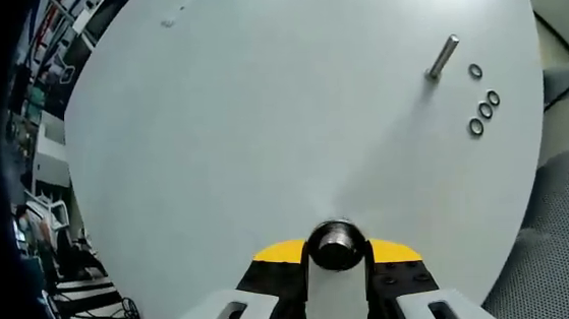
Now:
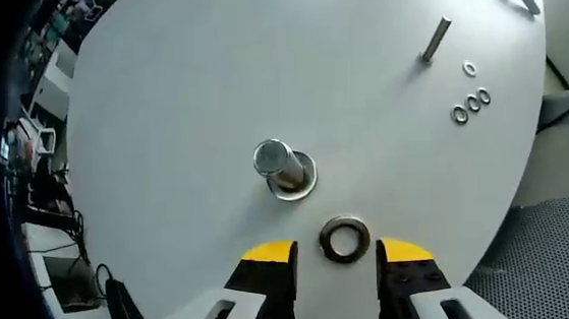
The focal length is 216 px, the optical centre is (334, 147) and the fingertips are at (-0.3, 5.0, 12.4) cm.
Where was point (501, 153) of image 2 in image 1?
[516, 152]
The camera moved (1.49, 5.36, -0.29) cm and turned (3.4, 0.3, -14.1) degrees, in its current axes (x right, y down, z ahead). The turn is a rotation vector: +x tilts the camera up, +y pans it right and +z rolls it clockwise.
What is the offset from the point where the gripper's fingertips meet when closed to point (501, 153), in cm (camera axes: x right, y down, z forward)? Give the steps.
Match in image 1: (516, 152)
Lens distortion: too large to triangulate
Depth by eye ~ 16.8 cm
Right of the camera ~ 16.6 cm
Down from the camera ~ 0.7 cm
Offset = (right, down, depth) - fingertips = (16.6, 0.7, 16.8) - (-0.3, 5.0, 12.4) = (16.9, -4.3, 4.4) cm
Between the fingers? no
